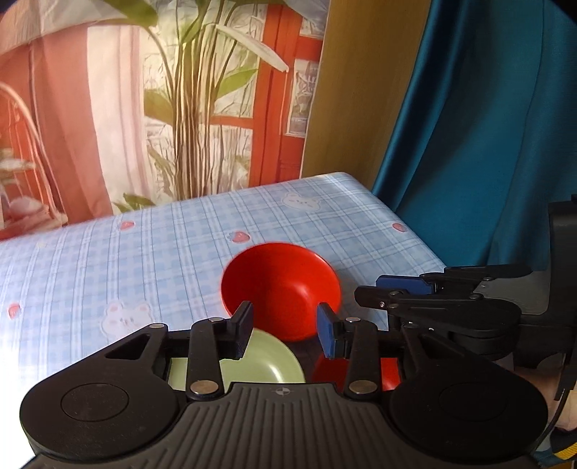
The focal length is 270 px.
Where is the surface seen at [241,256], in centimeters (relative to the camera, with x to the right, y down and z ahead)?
(-4.0, 1.4, 26.9)

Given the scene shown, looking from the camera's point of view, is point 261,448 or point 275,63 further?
point 275,63

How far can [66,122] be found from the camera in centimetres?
29.1

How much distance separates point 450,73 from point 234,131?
18.26 inches

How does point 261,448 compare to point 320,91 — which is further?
point 320,91

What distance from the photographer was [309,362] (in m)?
0.25

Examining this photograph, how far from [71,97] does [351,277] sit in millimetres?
487

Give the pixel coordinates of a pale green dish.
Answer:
(260,364)

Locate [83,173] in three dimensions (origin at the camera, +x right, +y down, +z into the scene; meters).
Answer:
(-0.348, -0.120, 0.371)

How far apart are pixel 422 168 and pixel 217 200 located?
0.36 m

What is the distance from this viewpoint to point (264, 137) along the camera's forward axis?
17.53 inches

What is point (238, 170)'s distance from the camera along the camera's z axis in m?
0.48

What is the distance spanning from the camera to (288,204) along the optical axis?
1.420 ft

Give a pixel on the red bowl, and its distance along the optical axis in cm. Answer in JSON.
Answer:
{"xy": [281, 289], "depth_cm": 29.5}

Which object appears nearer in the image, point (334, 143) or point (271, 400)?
point (271, 400)

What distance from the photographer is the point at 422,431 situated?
40 millimetres

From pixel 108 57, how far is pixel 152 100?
10.8cm

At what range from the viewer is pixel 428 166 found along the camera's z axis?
402 mm

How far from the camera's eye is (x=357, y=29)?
0.36 m
